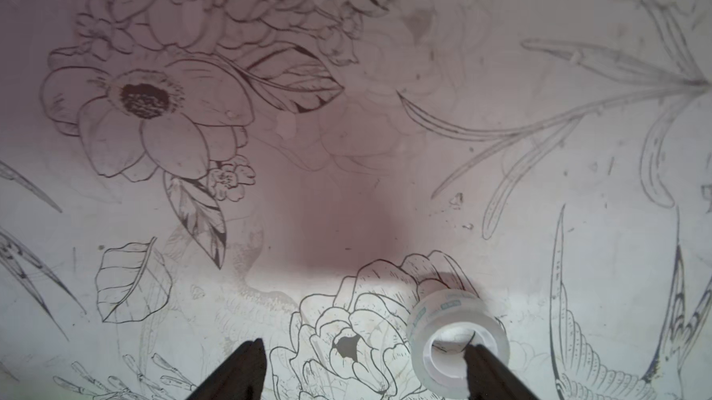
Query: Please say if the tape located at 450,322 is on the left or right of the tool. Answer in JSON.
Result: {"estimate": "right"}
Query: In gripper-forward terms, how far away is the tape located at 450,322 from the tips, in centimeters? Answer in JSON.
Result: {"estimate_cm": 2.7}
